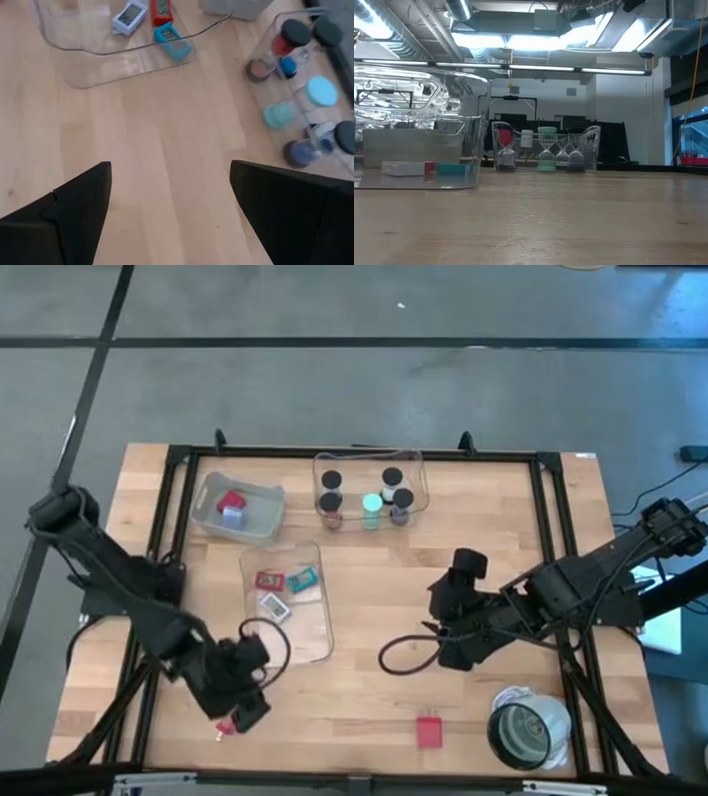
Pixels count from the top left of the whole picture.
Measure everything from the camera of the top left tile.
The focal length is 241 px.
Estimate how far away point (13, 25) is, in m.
0.377
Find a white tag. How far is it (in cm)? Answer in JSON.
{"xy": [128, 16], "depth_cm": 40.3}
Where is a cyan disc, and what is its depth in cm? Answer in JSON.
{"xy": [321, 91], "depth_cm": 31.7}
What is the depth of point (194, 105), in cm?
39.1
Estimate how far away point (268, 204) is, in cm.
8.0
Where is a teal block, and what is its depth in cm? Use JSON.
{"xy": [172, 39], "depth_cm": 40.7}
